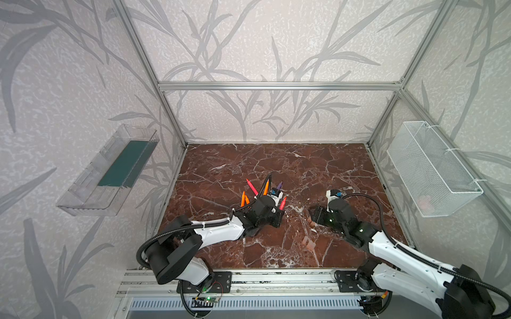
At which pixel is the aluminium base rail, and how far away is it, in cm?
(243, 289), 74.2 cm
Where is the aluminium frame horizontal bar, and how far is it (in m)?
(162, 86), 0.954 m
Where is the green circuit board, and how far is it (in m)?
(200, 299), 0.719 m
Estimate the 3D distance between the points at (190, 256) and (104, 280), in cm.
49.6
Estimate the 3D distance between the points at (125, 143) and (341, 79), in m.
1.007
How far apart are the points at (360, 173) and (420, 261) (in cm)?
66.1
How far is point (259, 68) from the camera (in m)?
0.924
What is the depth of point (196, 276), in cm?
59.9
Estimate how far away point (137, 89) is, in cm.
85.4
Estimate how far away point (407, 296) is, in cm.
54.5
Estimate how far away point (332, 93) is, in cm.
103.4
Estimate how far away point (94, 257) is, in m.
0.643
